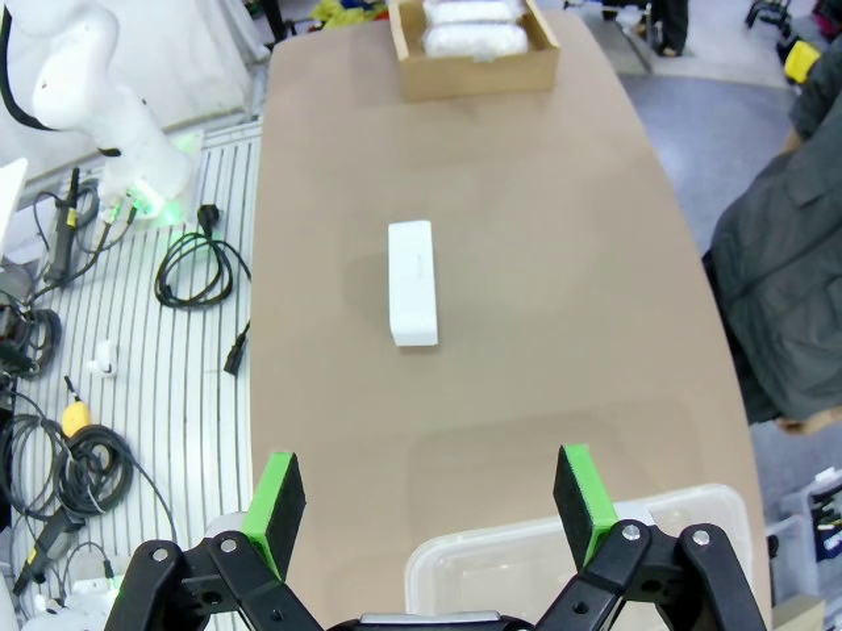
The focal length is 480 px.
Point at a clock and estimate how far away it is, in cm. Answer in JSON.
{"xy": [411, 281], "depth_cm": 50.4}
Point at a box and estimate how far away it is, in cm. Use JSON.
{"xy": [474, 72], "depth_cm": 64.9}
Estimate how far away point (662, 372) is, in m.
0.521
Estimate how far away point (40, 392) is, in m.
0.706
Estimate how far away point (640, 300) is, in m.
0.556
